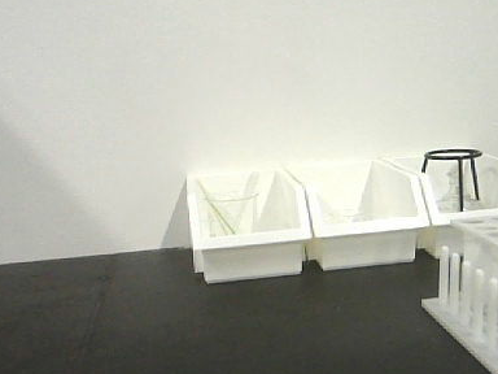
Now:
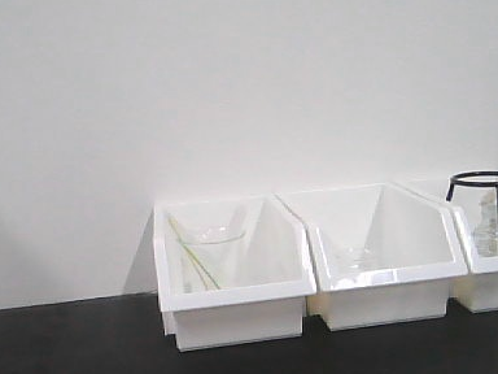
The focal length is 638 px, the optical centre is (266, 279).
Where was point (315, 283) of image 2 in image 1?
[311, 231]
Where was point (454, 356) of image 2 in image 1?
[414, 284]
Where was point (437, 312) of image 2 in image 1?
[408, 257]
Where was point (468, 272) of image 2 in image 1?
[430, 224]
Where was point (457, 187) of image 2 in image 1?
[429, 161]
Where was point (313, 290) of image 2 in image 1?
[309, 236]
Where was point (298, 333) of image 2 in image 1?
[299, 271]
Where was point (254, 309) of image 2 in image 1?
[264, 251]
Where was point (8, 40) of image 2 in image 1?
[76, 44]
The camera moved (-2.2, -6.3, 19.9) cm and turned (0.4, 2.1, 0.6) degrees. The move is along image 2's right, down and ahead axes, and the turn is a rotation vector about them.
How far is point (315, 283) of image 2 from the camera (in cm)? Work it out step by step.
Same point in image 1: (311, 231)
Lens distortion: small
Corrected for the turn = (311, 231) rotated by (-0.4, -2.1, -0.6) degrees = (287, 235)
Parallax in y = 235 - 283 = -48 px
Pixels from centre = 235 - 279 = -44 px
Depth = (focal length * move down - pixels from centre * move ahead) / parallax = (638 * (-6.3) - (-44) * 19.9) / (-48) = (-4019.4 - (-875.6)) / (-48) = -3143.8 / (-48) = 65.5 cm
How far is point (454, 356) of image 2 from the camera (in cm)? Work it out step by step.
Same point in image 1: (414, 284)
Lens distortion: small
Corrected for the turn = (414, 284) rotated by (-0.4, -2.1, -0.6) degrees = (390, 287)
Parallax in y = 287 - 356 = -69 px
Pixels from centre = 287 - 279 = 8 px
Depth = (focal length * move down - pixels from centre * move ahead) / parallax = (638 * (-6.3) - 8 * 19.9) / (-69) = (-4019.4 - 159.2) / (-69) = -4178.6 / (-69) = 60.6 cm
